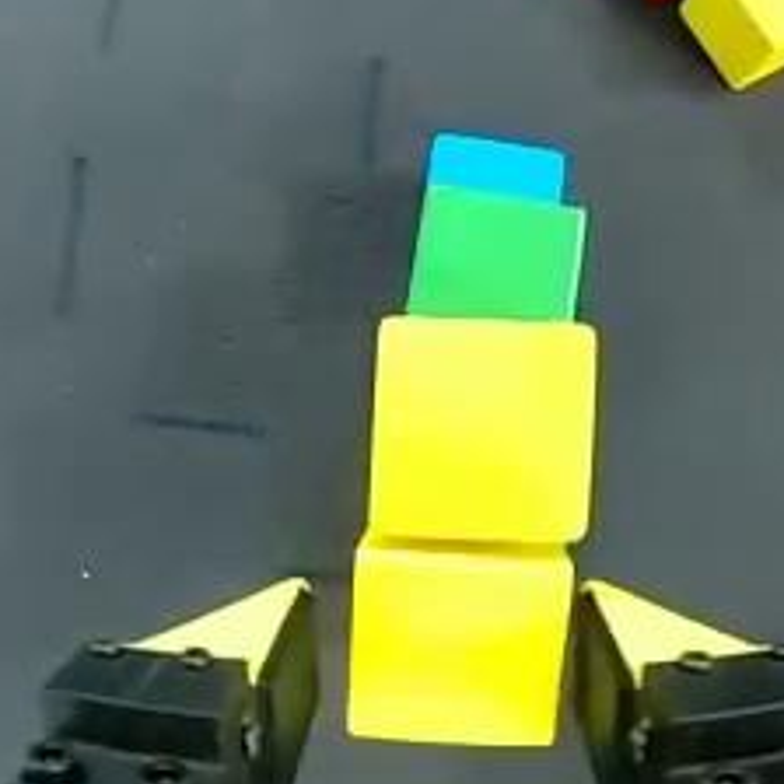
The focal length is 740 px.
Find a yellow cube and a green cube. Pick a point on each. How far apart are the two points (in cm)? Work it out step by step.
Yellow cube: at (764, 1), depth ≈ 16.5 cm
Green cube: at (498, 260), depth ≈ 13.0 cm
Offset in the image plane ≈ 10.2 cm
Depth offset = 16.5 − 13.0 = 3.5 cm
Straight-line distance = √(offset in the image plane² + depth offset²) = √(10.2² + 3.5²) = 10.8 cm
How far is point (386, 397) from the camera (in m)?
0.099
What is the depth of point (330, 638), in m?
0.182
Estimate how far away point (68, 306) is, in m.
0.189
